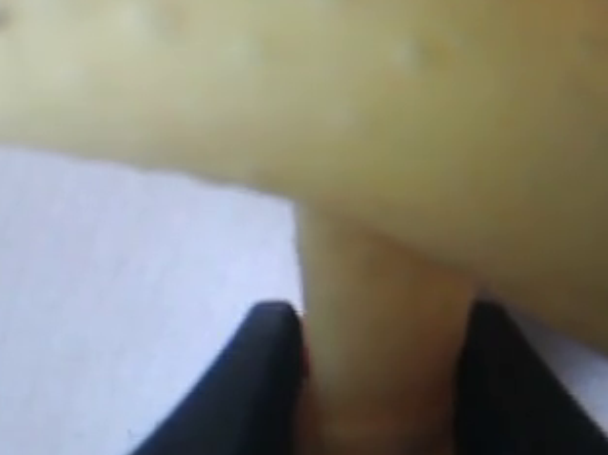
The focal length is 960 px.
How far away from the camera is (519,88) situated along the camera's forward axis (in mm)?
59

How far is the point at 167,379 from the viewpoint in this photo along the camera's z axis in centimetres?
15.3

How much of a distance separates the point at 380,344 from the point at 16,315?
0.084m

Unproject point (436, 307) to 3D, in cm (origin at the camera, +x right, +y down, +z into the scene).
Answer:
(1.3, 0.8, 9.3)

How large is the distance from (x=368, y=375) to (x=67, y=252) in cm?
7.1

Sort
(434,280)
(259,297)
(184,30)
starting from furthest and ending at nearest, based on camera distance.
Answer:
(259,297) > (434,280) > (184,30)

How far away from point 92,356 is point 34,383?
0.012 metres

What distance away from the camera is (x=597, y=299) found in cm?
6.8

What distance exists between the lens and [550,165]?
0.061 metres

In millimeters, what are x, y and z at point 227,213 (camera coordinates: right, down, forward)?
(-11, -2, 141)

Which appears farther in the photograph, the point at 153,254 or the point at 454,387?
the point at 153,254

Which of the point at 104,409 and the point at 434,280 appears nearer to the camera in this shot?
the point at 434,280

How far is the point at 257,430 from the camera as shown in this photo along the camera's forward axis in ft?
0.293

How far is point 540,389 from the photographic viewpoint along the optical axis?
0.095 metres

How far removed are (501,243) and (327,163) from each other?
14mm

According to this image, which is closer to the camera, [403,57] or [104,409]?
[403,57]

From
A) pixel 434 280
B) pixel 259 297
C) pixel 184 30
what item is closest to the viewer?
pixel 184 30

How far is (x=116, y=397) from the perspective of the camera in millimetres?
157

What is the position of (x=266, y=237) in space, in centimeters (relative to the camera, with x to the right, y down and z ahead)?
(-0.5, 0.1, 13.9)

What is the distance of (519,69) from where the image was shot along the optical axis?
0.059 meters

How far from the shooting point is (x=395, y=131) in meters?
0.060

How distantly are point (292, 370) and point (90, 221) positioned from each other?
0.191 feet
